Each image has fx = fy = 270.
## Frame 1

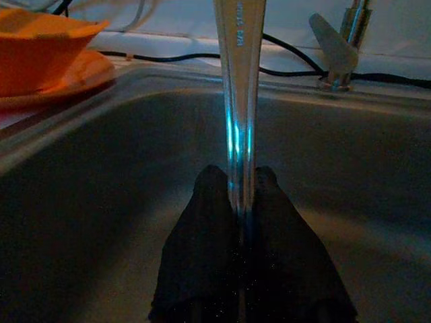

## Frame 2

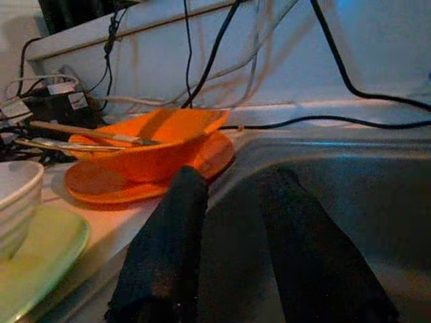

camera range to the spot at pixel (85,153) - 28.1 centimetres
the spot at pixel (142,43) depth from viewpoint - 53.5 centimetres
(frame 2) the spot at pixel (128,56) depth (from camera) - 56.8 centimetres
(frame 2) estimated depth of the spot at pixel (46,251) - 21.9 centimetres
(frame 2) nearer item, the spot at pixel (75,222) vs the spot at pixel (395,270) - the spot at pixel (75,222)
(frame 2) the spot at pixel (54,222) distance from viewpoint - 25.4 centimetres
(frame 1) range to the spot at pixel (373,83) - 35.6 centimetres
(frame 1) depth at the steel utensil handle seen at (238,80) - 8.1 centimetres
